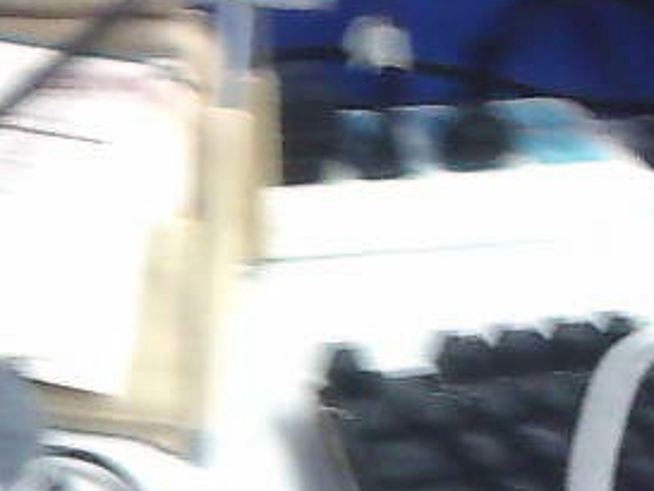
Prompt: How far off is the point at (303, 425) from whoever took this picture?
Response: 38.6 cm

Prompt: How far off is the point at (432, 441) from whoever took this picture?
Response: 32.6 cm

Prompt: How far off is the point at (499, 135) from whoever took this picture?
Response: 49.3 cm

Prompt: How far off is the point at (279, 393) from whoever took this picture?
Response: 40.1 cm

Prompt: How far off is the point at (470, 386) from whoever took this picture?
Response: 35.8 cm

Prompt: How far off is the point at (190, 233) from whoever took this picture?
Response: 35.8 cm

